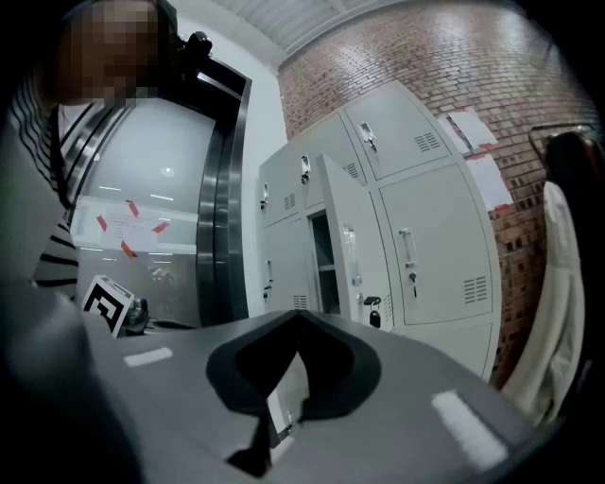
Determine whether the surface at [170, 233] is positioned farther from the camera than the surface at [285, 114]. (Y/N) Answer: N
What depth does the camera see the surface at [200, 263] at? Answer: The surface at [200, 263] appears at a camera distance of 671 mm.
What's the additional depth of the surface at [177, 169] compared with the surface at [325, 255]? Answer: Measured from the camera, the surface at [177, 169] sits behind the surface at [325, 255] by 103 mm.
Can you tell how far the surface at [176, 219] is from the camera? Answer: The camera sees the surface at [176, 219] at a depth of 628 mm.
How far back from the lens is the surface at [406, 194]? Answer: From where the picture was taken, the surface at [406, 194] is about 352 mm away.
